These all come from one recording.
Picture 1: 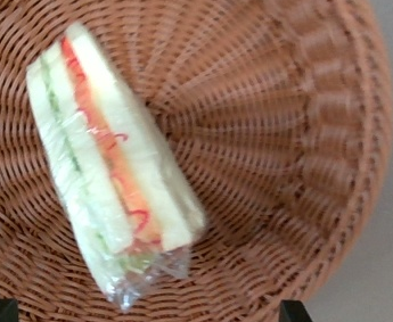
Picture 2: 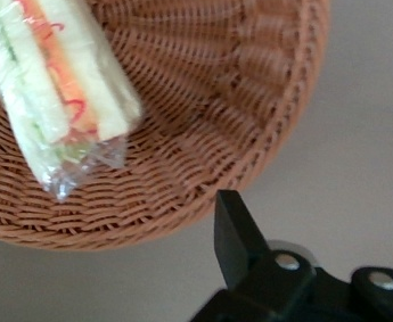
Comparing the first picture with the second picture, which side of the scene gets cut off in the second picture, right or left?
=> Left.
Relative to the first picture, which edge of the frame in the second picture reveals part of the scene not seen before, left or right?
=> Right.
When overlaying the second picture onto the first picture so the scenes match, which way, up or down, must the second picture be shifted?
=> Down.
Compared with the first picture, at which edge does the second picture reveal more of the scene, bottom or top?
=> Bottom.
